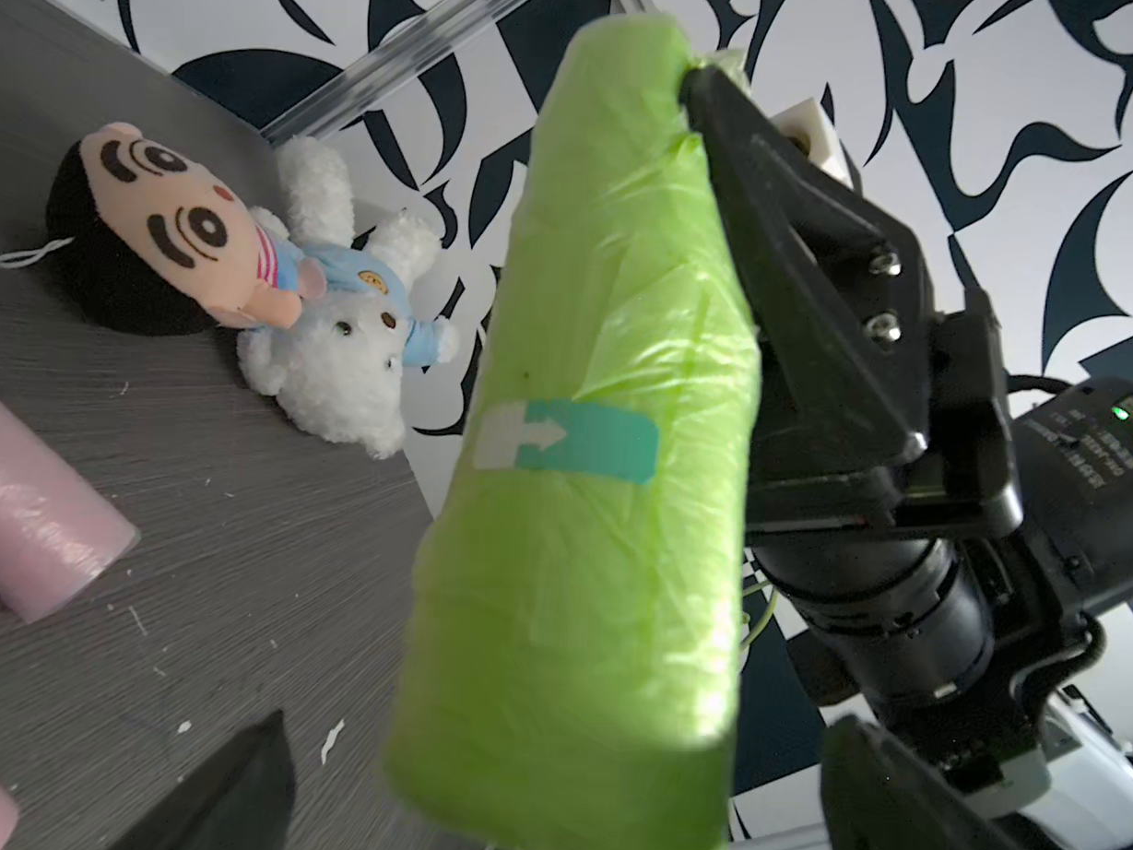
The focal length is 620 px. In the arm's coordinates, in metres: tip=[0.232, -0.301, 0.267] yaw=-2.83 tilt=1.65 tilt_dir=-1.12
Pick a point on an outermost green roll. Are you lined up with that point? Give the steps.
Outermost green roll: at (569, 680)
Where the gripper would land if it went straight down: (546, 762)
Offset right in the image ≈ -0.018 m (as if seen from straight overhead; perspective puts the point's pixel right of the landing spot)
Offset up in the image ≈ -0.011 m (as if seen from straight overhead; perspective puts the point's pixel above the landing spot)
Image right, in the arm's axes = (cos(yaw), sin(yaw)) = (cos(-2.83), sin(-2.83)) = (-0.952, -0.307)
Image up, in the arm's axes = (-sin(yaw), cos(yaw)) = (0.307, -0.952)
Move = offset right × image right + offset up × image up = -0.018 × (-0.952, -0.307) + (-0.011) × (0.307, -0.952) = (0.014, 0.016) m
Goal = tip + move = (0.232, -0.301) + (0.014, 0.016) = (0.246, -0.285) m
Distance to move = √(0.014² + 0.016²) = 0.021 m
Lined up (within 0.02 m)? 0.021 ≥ 0.02, so no
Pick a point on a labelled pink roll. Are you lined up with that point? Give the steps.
Labelled pink roll: at (34, 531)
Where the gripper would land if it went straight down: (546, 762)
Offset right in the image ≈ -0.067 m
Offset up in the image ≈ 0.151 m
Image right, in the arm's axes = (cos(yaw), sin(yaw)) = (cos(-2.83), sin(-2.83)) = (-0.952, -0.307)
Image up, in the arm's axes = (-sin(yaw), cos(yaw)) = (0.307, -0.952)
Move = offset right × image right + offset up × image up = -0.067 × (-0.952, -0.307) + 0.151 × (0.307, -0.952) = (0.110, -0.123) m
Goal = tip + move = (0.232, -0.301) + (0.110, -0.123) = (0.342, -0.424) m
Distance to move = √(0.110² + (-0.123)²) = 0.165 m
Lined up (within 0.02 m)? 0.165 ≥ 0.02, so no
